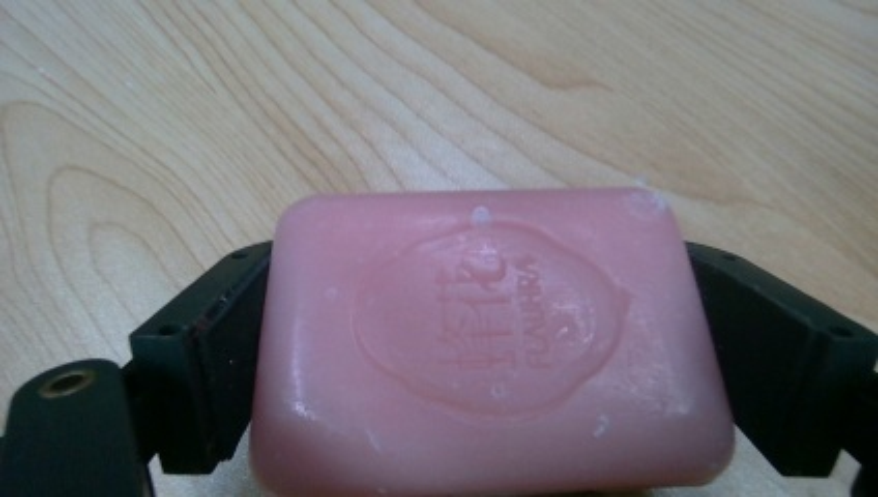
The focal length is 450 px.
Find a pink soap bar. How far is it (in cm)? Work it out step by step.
Pixel: (489, 361)
Edge pixels: (261, 349), (708, 337)
Apparent size = √((708 - 261)² + (349 - 337)²) = 447 px
Physical size ≈ 7.1 cm
Distance from the camera = focal length · physical size / apparent size = 450 · 7.1 / 447 = 7.1 cm
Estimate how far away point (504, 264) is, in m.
0.071
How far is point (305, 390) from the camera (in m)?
0.064
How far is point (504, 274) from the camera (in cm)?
7.0
